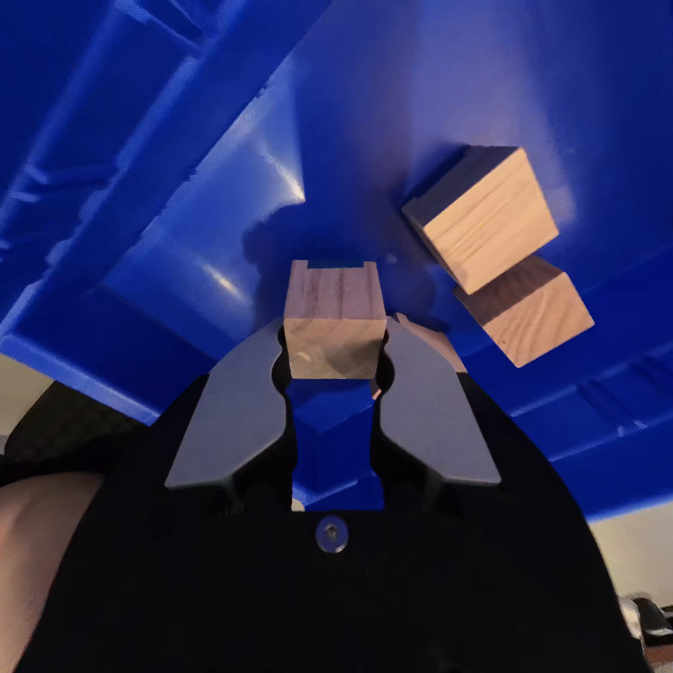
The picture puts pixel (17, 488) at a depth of 21.5cm.
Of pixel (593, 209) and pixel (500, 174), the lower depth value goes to pixel (500, 174).
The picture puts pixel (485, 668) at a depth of 3.7cm.
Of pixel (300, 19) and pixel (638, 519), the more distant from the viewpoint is pixel (638, 519).
